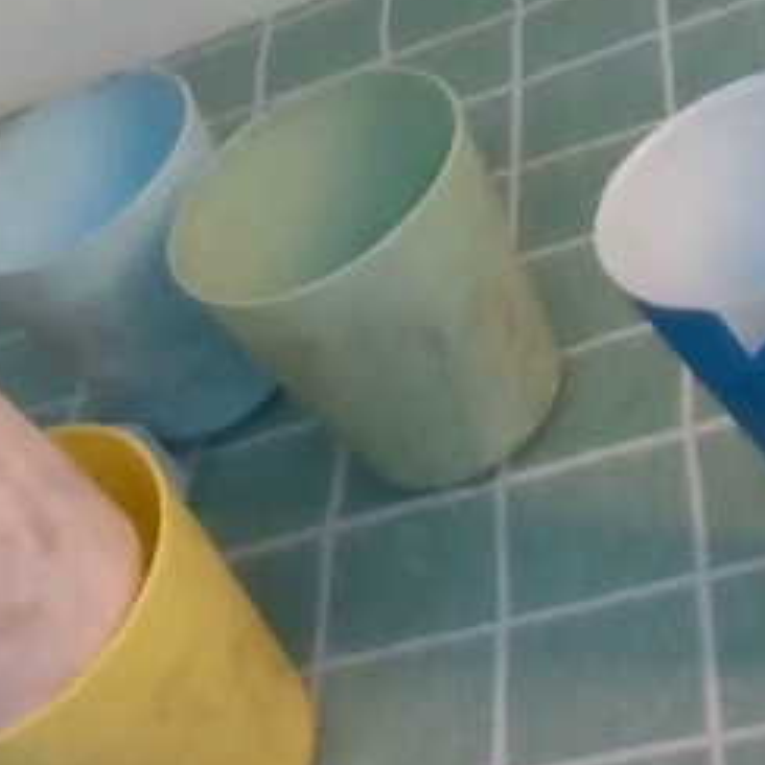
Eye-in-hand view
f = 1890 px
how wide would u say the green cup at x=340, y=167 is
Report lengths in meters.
Close to 0.07 m.
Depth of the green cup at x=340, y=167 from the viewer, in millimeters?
Close to 491 mm.
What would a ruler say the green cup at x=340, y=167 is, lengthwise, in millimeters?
About 105 mm, I think.
